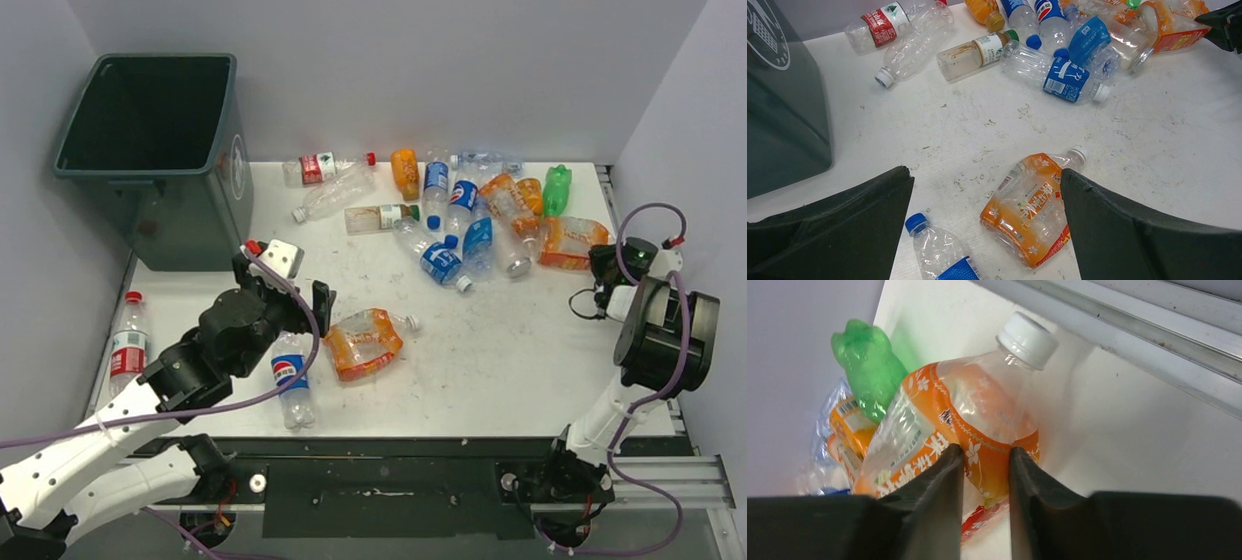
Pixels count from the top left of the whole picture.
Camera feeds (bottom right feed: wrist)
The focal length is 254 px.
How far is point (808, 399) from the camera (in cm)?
38.1
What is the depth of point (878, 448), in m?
0.180
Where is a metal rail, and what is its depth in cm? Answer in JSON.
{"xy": [1155, 335], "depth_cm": 14.6}
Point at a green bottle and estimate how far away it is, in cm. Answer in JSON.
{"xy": [867, 365], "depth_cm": 25.9}
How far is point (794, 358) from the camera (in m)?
0.339
